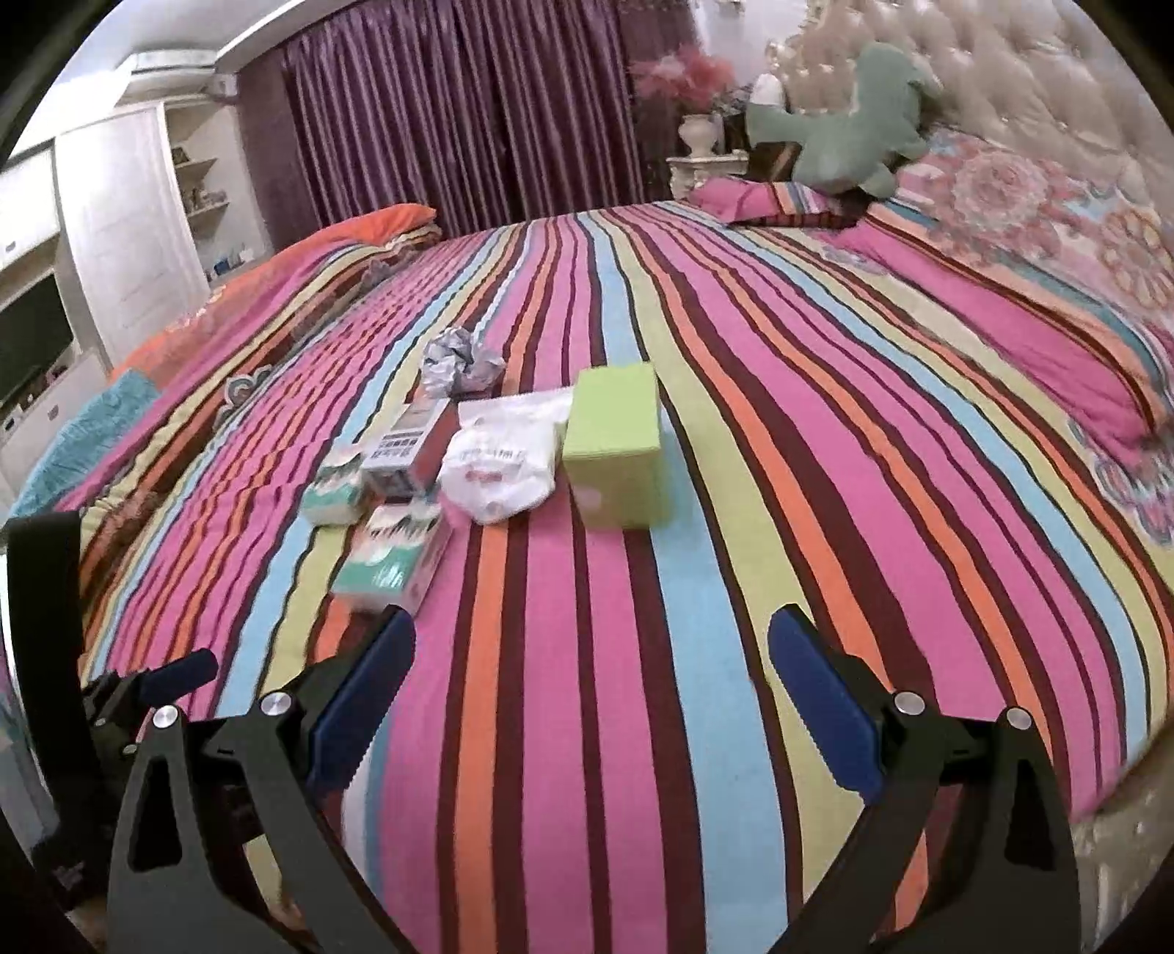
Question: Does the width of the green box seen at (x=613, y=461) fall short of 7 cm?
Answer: yes

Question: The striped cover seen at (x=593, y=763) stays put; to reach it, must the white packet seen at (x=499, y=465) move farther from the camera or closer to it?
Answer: closer

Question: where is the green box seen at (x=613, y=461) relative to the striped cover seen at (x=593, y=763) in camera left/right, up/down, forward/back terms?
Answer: 1.0 cm right, 12.0 cm up and 6.0 cm forward

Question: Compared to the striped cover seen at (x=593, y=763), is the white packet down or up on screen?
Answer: up

